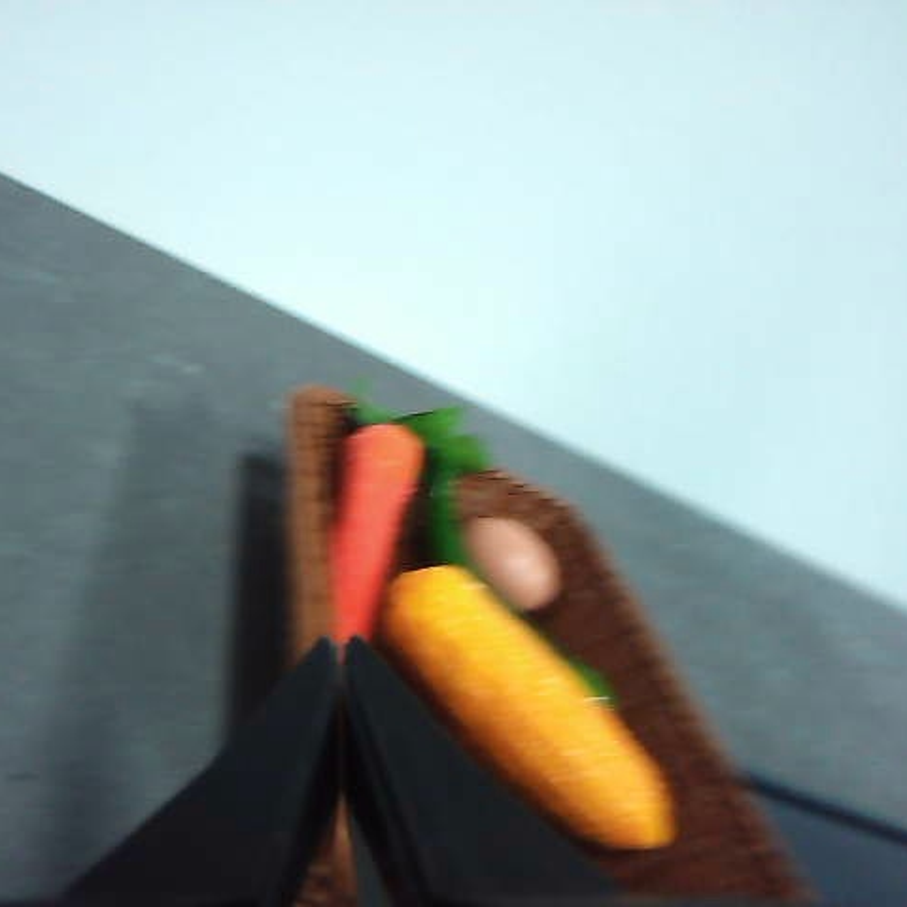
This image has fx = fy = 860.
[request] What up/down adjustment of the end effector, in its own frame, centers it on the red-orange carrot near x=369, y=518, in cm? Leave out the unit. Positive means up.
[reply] -9.3
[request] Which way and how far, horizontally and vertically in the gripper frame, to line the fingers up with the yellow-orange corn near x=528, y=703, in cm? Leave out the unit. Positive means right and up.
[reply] 7.2, -13.7
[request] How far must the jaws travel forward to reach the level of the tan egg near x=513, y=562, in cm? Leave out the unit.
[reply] 29.8
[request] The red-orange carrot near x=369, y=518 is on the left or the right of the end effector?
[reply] right
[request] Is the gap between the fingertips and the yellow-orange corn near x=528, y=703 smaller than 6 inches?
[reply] No
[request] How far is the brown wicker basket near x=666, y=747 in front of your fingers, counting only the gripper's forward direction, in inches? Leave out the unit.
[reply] 7.7
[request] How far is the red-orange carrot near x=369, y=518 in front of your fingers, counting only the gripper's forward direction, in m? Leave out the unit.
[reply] 0.250
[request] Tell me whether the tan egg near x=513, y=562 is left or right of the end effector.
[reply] right
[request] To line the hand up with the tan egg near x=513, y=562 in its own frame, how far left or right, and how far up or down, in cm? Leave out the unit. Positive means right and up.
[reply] 8.9, -14.0
